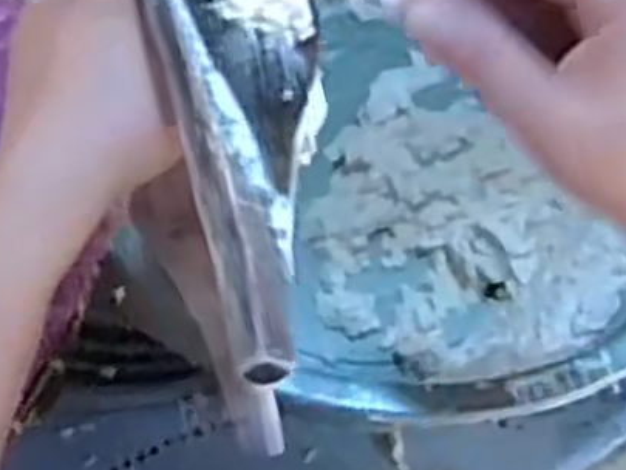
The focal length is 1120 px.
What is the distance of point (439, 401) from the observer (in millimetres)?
541

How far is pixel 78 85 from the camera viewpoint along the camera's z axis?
0.36 metres

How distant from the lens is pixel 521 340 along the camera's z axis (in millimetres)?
678

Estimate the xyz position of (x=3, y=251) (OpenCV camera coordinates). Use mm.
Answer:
(-101, 6, 363)

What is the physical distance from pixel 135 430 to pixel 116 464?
2.3 cm

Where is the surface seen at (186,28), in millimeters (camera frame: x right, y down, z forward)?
(-37, -61, 326)

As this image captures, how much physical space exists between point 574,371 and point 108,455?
0.29m

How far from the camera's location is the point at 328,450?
2.296ft

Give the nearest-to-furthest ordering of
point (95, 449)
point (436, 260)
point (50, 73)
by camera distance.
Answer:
point (50, 73), point (95, 449), point (436, 260)

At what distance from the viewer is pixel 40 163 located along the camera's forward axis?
36.1 cm

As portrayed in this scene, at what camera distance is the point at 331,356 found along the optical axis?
0.73 meters

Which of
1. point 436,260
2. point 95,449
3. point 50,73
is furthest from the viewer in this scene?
point 436,260

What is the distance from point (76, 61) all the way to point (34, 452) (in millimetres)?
377

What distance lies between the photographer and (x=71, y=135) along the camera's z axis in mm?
359

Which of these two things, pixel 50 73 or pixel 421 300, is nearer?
pixel 50 73

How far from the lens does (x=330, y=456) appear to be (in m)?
0.70

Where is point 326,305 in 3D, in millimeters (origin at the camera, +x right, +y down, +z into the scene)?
(8, 45, 737)

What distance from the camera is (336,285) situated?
74.7 centimetres

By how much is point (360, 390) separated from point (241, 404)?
59mm

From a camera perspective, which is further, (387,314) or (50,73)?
(387,314)

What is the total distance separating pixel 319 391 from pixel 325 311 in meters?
0.20

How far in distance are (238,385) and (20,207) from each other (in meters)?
0.18
